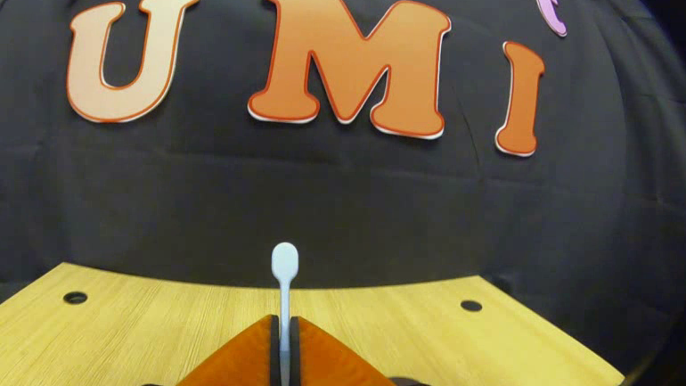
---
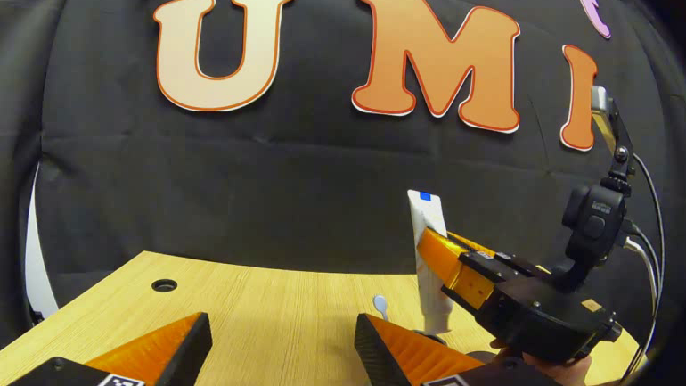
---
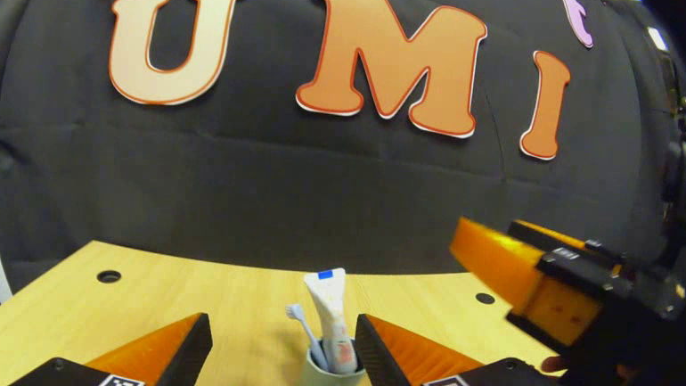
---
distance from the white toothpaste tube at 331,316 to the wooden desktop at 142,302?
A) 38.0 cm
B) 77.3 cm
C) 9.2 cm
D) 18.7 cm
A

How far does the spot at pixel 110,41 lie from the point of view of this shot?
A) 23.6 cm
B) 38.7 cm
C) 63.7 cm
B

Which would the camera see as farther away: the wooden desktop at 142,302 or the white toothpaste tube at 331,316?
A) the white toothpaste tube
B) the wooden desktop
B

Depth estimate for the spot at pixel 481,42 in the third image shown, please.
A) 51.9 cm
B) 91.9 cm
A

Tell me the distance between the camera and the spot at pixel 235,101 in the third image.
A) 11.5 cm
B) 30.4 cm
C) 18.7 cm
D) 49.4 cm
D

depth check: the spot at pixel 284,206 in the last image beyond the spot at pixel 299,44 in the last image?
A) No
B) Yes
B

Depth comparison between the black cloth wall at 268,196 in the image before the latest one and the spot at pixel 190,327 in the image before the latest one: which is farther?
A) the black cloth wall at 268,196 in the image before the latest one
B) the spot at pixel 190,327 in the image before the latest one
A

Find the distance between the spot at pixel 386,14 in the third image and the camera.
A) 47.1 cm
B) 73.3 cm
A

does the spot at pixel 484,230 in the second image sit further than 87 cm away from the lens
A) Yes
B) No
B

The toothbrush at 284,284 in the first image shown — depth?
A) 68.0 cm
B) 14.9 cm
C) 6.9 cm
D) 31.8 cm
B

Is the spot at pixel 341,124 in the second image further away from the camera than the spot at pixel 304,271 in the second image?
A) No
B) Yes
A

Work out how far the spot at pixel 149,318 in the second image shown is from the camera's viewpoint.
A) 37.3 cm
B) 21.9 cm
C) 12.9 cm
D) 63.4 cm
A

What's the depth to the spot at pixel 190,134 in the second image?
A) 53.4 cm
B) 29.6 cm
A

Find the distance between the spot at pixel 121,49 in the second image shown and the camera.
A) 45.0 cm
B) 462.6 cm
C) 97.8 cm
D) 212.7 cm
A

